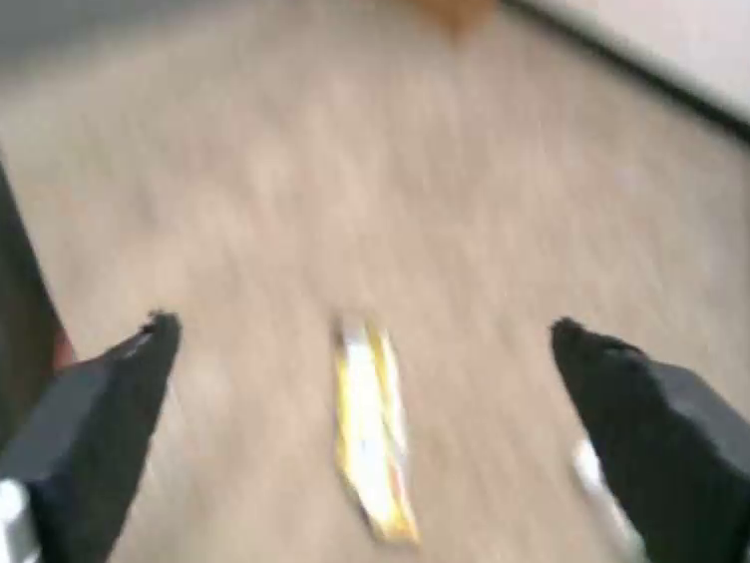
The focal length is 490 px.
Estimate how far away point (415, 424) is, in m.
0.568
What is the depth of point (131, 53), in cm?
82.2
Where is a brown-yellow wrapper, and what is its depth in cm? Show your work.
Pixel: (372, 426)
Edges: (336, 436), (406, 427)
Apparent size = sqrt((406 - 336)^2 + (436 - 427)^2) = 71 px
Real size ≈ 8.3 cm
Depth = focal length * real size / apparent size = 490 * 8.3 / 71 = 57.3 cm
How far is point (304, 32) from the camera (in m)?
1.001
